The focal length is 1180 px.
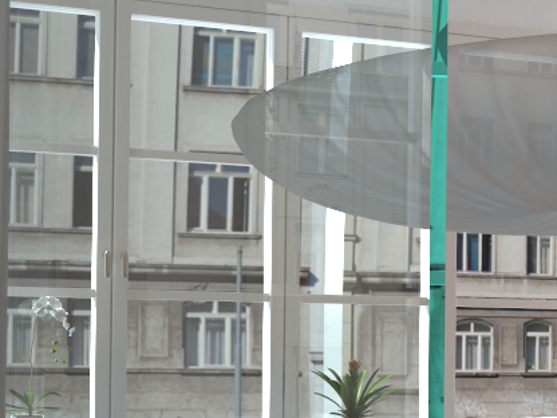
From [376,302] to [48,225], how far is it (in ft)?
3.44

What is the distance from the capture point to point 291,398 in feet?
2.43

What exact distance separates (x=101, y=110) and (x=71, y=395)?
1.16ft

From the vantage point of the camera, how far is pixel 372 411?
2.06ft

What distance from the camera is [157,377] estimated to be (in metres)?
1.05

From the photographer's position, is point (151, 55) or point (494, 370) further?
point (494, 370)

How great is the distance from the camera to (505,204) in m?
2.11

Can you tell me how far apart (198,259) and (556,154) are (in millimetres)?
1049

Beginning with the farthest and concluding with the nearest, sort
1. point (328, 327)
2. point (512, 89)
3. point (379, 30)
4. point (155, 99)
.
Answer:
point (512, 89) → point (155, 99) → point (328, 327) → point (379, 30)

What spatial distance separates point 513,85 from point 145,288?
33.6 inches

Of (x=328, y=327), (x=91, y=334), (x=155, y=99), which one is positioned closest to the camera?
(x=328, y=327)

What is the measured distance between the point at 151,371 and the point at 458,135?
3.08 ft

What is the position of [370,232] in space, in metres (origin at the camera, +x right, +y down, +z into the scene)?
(0.05, 0.01, 0.64)

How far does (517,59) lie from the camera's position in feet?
5.73

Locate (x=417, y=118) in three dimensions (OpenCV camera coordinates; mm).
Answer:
(69, -44, 599)

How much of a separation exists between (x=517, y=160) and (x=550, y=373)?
51.9m

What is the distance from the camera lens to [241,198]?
0.85 m

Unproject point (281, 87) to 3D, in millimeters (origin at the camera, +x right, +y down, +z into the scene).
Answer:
(2, -78, 783)

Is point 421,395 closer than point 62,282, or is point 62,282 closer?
point 421,395

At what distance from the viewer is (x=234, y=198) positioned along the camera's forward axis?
2.83 feet

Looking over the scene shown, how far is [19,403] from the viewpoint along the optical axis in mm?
1814

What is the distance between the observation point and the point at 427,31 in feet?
1.95

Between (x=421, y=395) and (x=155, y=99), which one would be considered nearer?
(x=421, y=395)
